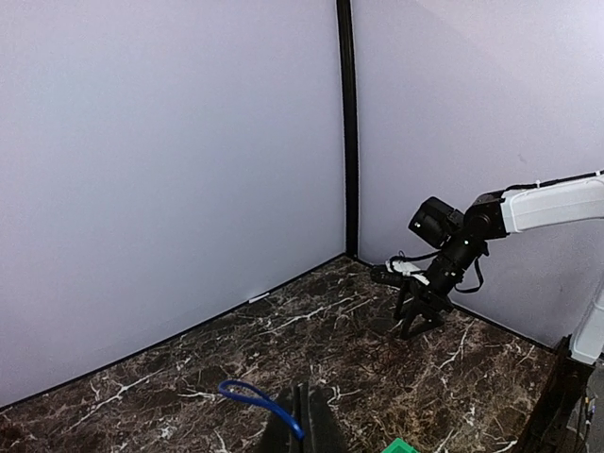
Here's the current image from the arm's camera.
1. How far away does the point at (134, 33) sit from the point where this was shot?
about 0.506 meters
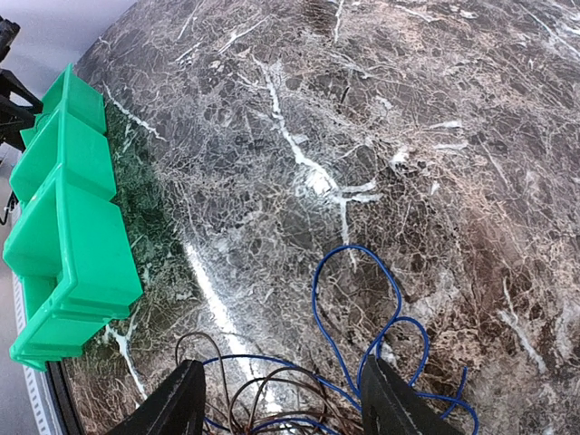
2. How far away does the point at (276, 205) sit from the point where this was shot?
about 0.214 meters
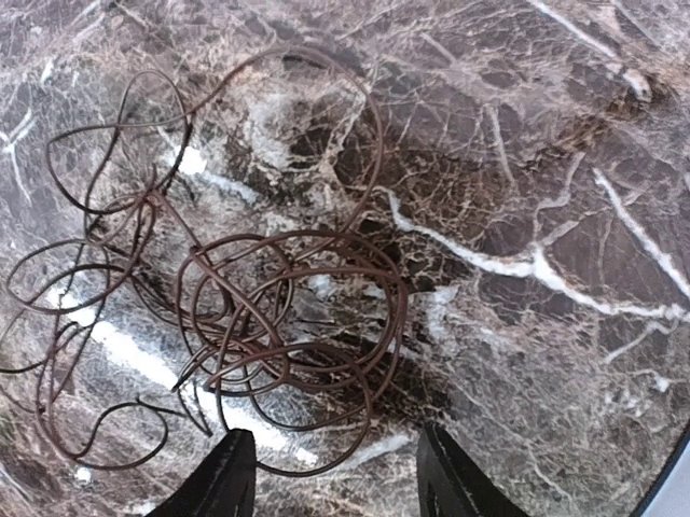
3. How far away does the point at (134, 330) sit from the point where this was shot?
about 0.139 meters
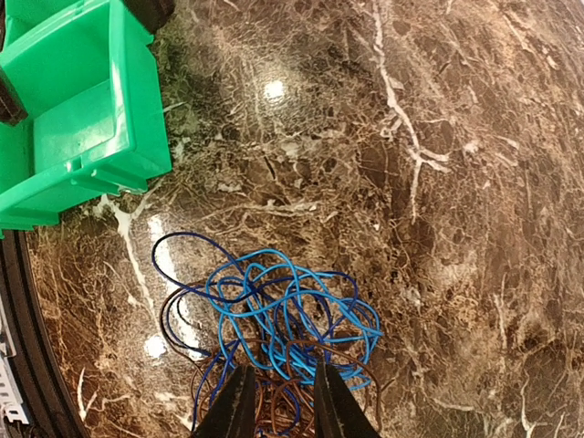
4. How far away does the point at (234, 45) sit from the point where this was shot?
about 0.219 meters
